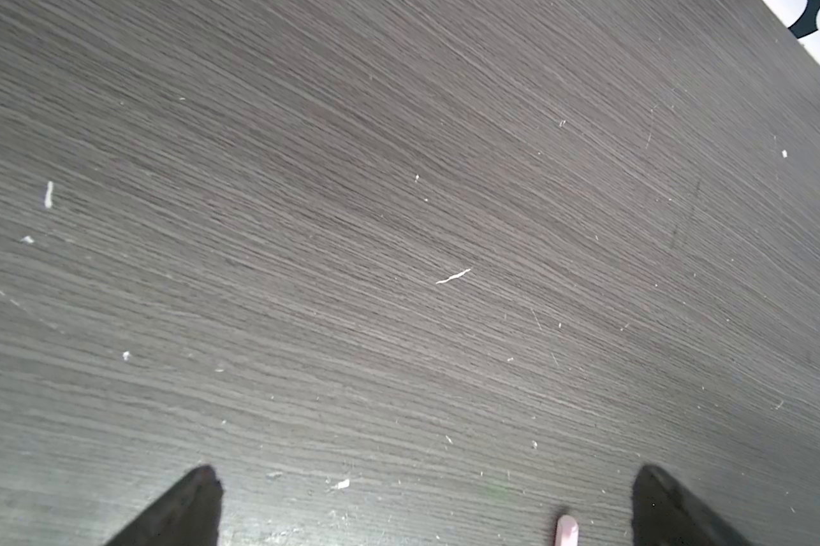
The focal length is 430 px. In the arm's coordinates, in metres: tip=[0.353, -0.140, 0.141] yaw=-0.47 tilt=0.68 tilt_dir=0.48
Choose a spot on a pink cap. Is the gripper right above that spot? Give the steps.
Pink cap: pixel (569, 530)
Going straight down, the gripper lands at: (304, 378)
Error right in the picture: about 0.159 m
Error up in the picture: about -0.099 m
Picture right, in the arm's axes = (cos(yaw), sin(yaw)) = (cos(-0.47), sin(-0.47)) = (0.892, -0.453)
Picture up, in the arm's axes = (-sin(yaw), cos(yaw)) = (0.453, 0.892)
Move = error right * picture right + error up * picture up = 0.159 * (0.892, -0.453) + (-0.099) * (0.453, 0.892) = (0.097, -0.160) m
Target = tip + move = (0.353, -0.140) + (0.097, -0.160) = (0.450, -0.300) m
Distance to move = sqrt(0.097^2 + (-0.160)^2) = 0.187 m
Lined up (within 0.02 m)? 0.187 >= 0.02, so no
